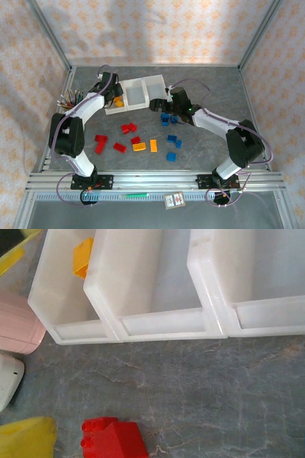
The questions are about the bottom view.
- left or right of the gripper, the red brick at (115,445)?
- left
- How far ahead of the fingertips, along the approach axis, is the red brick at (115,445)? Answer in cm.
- 10.4 cm
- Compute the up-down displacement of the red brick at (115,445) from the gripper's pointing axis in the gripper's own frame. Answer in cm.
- down by 13.0 cm
